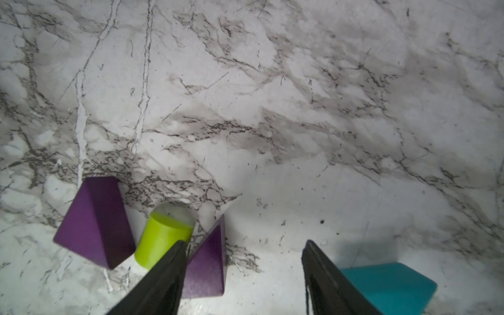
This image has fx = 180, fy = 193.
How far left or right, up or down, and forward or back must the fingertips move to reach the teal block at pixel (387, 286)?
3.7 in right; 1.6 in down; 0.3 in forward.
